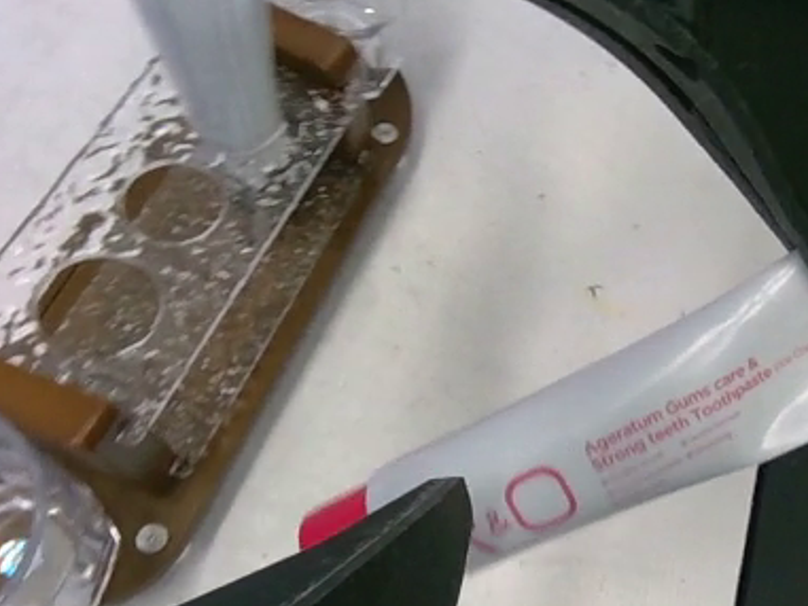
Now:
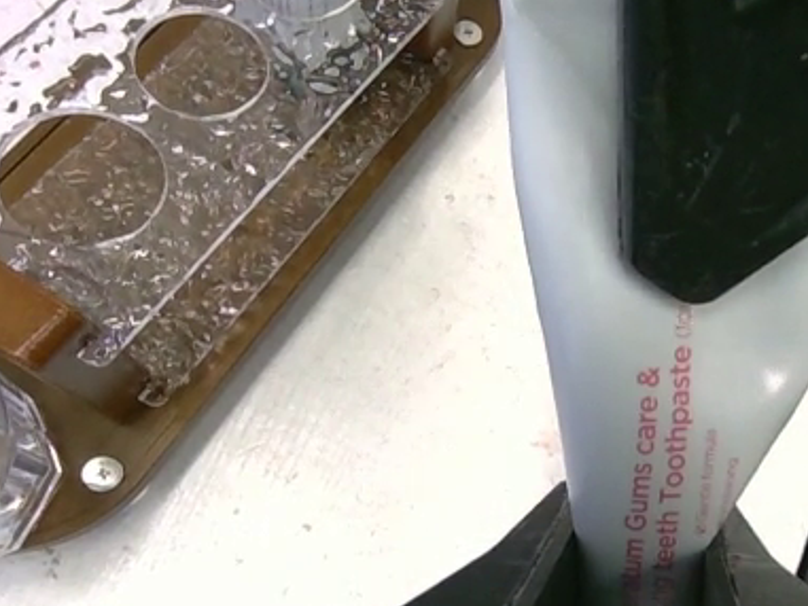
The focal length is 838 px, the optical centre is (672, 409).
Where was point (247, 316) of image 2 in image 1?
[244, 394]
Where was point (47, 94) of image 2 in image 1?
[63, 249]
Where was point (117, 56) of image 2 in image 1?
[110, 209]
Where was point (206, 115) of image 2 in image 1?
[184, 240]
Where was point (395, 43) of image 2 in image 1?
[319, 156]
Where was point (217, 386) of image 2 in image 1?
[231, 454]
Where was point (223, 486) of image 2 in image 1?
[250, 536]
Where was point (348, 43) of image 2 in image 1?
[282, 164]
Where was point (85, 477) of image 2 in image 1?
[139, 543]
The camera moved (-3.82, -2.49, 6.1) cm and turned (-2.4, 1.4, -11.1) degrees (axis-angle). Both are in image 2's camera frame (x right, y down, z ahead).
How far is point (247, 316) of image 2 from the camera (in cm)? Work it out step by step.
In image 1: (244, 394)
Lens distortion: small
Corrected for the turn = (244, 394) rotated by (2.4, -1.4, 11.1) degrees = (231, 273)
Disparity in y = 273 - 316 = -43 px
Pixels from centre = 273 - 409 = -136 px
Depth = (focal length · move down - pixels from centre · move ahead) / disparity = (838 · (-2.49) - (-136) · 6.1) / (-43) = (-2086.62 - (-829.6)) / (-43) = -1257.02 / (-43) = 29.2 cm
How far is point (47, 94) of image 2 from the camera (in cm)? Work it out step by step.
In image 1: (63, 249)
Lens distortion: too large to triangulate
Depth ≈ 22.5 cm
